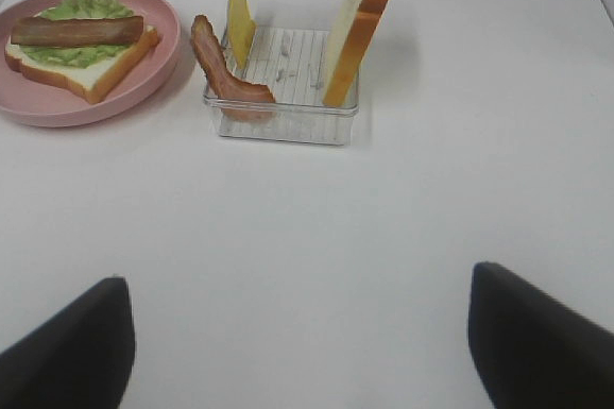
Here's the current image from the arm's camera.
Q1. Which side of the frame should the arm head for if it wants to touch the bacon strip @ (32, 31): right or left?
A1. left

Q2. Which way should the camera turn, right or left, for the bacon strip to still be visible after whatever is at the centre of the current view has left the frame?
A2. left

